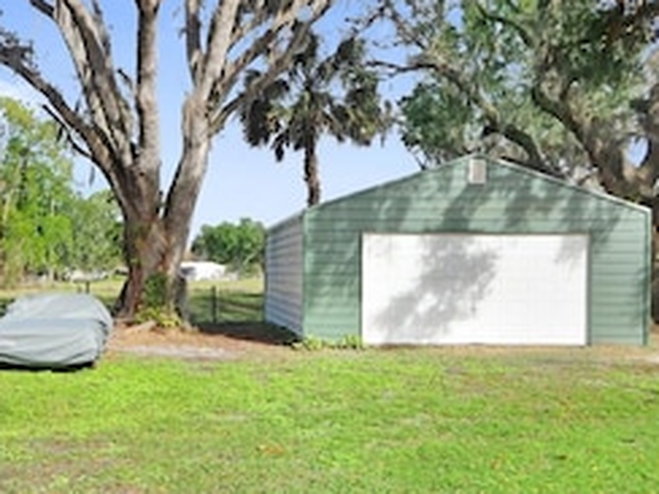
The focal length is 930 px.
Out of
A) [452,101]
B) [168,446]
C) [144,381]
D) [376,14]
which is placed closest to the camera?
[168,446]

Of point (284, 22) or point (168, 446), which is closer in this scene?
point (168, 446)

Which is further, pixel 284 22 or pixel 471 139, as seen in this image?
pixel 471 139

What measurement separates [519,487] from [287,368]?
753 centimetres

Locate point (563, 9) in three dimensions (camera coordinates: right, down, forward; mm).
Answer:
(5087, -5338, 22345)

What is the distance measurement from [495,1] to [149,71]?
10.8m

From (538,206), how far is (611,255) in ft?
5.33

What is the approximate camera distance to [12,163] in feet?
142

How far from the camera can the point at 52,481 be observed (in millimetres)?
6428

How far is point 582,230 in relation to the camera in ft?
62.4

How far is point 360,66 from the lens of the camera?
28.4 meters

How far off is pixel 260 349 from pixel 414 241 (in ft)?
12.4

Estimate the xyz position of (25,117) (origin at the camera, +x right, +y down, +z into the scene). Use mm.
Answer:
(-14380, -6164, 42587)

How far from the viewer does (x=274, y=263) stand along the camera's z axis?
23.6 meters

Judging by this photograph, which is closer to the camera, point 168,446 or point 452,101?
point 168,446

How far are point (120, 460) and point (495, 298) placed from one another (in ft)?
41.0

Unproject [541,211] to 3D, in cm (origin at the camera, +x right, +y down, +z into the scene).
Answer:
(393, -67, 1893)

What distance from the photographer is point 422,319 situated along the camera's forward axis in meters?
18.5

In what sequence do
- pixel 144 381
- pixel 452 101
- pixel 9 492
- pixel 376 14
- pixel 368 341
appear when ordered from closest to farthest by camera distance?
1. pixel 9 492
2. pixel 144 381
3. pixel 368 341
4. pixel 376 14
5. pixel 452 101

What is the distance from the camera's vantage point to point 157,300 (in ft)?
60.8

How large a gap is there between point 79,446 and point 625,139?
2011 centimetres

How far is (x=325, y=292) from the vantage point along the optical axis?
59.7 feet

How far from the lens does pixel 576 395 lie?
11646mm
